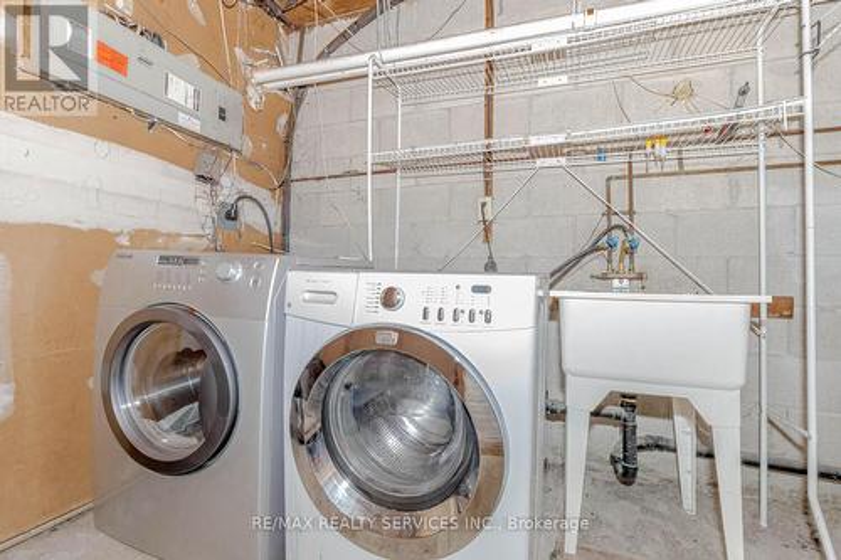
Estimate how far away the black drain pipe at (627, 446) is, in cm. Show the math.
Opposite edges: (622, 395), (624, 485)
Physical span ≈ 32.5 cm
Span in pixels = √((624 − 622)² + (485 − 395)²) = 90 px
Focal length ≈ 440 px
Depth = focal length × physical span ÷ span in pixels = 440 × 32.5 ÷ 90 = 158.9 cm
